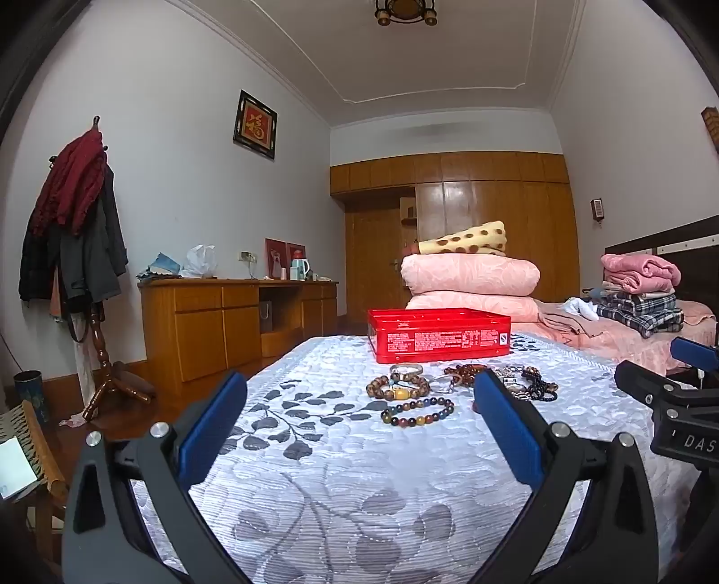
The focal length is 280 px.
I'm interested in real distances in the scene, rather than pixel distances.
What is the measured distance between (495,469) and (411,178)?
4050 millimetres

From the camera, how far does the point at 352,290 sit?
4632 mm

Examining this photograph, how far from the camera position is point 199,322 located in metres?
1.466

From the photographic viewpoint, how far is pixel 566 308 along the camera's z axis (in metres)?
1.073

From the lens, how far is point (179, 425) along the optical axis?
64 millimetres

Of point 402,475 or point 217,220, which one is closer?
point 402,475

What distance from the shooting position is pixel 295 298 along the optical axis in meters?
2.570

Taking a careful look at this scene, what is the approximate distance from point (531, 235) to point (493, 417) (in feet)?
12.819

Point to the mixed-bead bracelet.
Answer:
(417, 412)

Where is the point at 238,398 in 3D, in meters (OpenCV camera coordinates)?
(-0.047, 0.040, 0.094)

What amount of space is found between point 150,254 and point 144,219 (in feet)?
0.833

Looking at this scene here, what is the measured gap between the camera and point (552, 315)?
1.011 meters

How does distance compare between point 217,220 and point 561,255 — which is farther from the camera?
point 561,255

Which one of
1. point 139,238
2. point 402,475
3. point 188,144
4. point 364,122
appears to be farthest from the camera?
point 364,122

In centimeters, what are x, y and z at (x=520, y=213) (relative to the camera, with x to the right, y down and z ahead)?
(215.7, -111.8, 320.3)

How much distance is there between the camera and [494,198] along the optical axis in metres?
3.322

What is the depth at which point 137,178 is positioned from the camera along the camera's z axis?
130.2cm

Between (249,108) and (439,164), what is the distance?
2.649 m
